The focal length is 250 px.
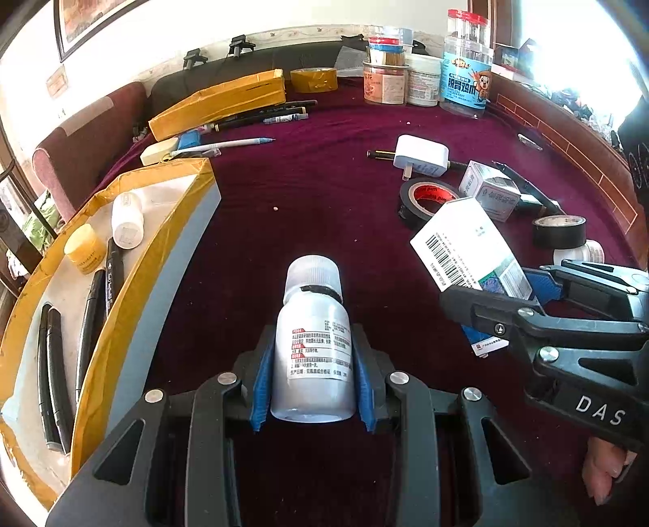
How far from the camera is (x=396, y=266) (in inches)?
6.16

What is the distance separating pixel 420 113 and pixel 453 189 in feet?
0.886

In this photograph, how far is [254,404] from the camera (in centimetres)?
7.0

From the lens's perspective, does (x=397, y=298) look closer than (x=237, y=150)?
Yes

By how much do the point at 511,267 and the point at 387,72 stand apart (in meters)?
0.391

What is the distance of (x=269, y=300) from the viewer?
147mm

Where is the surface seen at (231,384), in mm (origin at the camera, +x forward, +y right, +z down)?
(74, -27, 39)

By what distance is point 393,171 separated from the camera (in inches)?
8.89

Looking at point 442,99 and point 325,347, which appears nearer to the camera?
point 325,347

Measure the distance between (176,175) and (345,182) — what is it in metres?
0.156

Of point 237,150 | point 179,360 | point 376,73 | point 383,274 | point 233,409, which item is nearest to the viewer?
point 233,409

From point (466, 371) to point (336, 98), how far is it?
1.585 ft

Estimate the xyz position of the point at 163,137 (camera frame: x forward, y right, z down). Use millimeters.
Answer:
(319, -245, -212)

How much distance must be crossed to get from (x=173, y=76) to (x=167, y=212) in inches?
61.97

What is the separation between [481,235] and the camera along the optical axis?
0.330 feet

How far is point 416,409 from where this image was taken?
6.1 centimetres

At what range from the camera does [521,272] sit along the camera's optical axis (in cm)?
9.9

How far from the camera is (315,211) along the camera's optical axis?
19.4 cm

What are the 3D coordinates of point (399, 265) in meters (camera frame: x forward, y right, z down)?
(0.156, 0.057, -0.001)

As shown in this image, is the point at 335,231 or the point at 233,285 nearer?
the point at 233,285

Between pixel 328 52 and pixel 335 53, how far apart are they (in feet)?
0.129

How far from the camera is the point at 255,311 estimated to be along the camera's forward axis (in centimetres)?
14.3

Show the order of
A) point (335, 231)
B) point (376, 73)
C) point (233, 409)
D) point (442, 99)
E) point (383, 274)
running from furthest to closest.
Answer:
1. point (442, 99)
2. point (376, 73)
3. point (335, 231)
4. point (383, 274)
5. point (233, 409)
